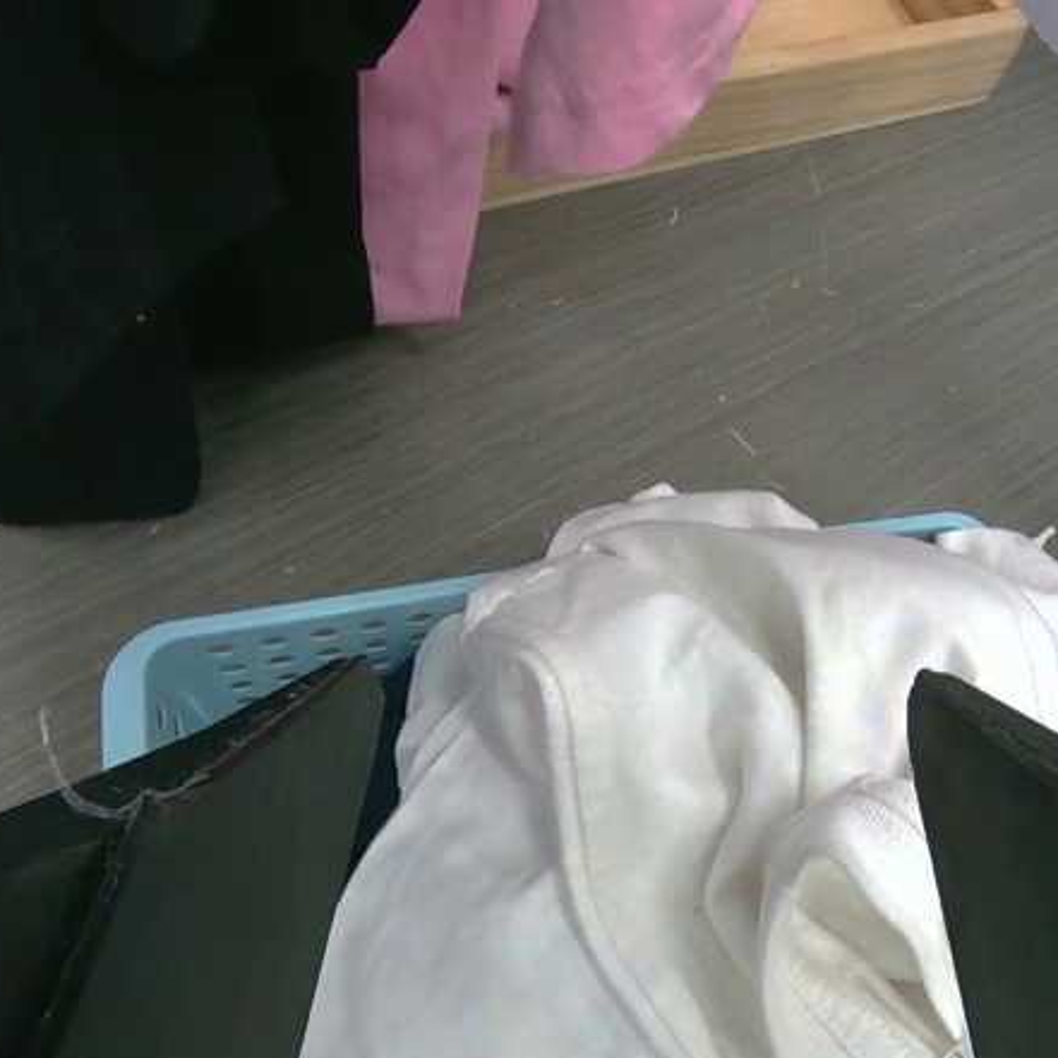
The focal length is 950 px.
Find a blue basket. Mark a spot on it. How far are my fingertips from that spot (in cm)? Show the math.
Where the fingertips would meet: pixel (640, 688), depth ≈ 14.9 cm
Blue basket: pixel (188, 672), depth ≈ 28.6 cm
Forward = object depth - fingertip depth = 28.6 - 14.9 = 13.7 cm
Right of the fingertips ≈ -14.0 cm
Down from the fingertips ≈ 1.1 cm
Straight-line distance = √(forward² + right² + down²) = √(13.7² + (-14.0)² + 1.1²) = 19.6 cm
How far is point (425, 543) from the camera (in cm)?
38.7
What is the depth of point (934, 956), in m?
0.188
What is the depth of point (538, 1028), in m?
0.207
